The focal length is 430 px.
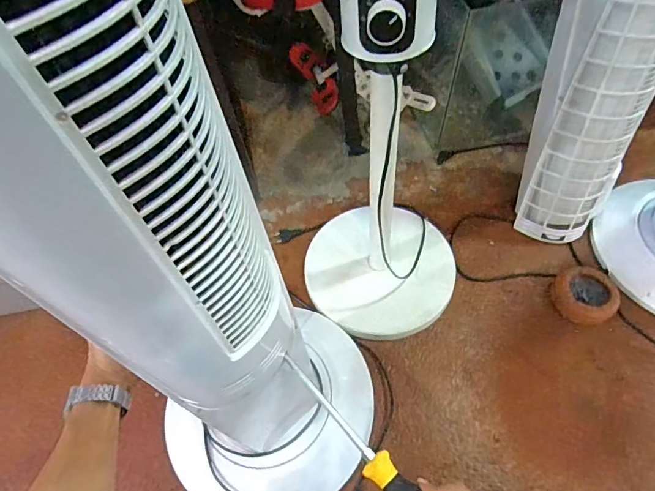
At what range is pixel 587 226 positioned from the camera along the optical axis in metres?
0.88

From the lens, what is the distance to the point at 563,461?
0.68 m

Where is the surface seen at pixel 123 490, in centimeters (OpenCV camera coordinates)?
(-32.4, 39.0, 69.1)

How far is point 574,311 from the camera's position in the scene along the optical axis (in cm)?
78.3

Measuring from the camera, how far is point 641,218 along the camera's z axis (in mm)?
853

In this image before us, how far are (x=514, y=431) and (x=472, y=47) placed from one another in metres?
0.80

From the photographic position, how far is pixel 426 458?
68.2 centimetres

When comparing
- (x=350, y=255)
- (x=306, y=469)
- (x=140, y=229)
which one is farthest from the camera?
(x=350, y=255)

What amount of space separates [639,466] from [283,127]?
989mm

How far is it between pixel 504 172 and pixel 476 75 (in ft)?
0.77

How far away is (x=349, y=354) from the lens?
0.76m

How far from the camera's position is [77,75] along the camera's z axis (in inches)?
6.04

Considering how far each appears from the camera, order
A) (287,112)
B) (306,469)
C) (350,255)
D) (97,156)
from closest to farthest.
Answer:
(97,156)
(306,469)
(350,255)
(287,112)

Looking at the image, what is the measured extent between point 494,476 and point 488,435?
5.9 cm

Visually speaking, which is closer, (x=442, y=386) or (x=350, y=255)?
(x=442, y=386)

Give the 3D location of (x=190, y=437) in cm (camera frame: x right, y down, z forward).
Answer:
(-22.5, 31.6, 71.5)

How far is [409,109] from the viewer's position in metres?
1.09

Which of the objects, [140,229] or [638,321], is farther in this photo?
[638,321]

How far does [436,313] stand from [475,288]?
0.319 feet

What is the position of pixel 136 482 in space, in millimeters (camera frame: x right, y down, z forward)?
(-306, 380, 697)

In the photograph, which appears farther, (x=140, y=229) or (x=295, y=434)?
(x=295, y=434)

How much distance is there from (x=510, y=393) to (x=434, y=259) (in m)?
0.27

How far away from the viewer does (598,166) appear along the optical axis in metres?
0.76
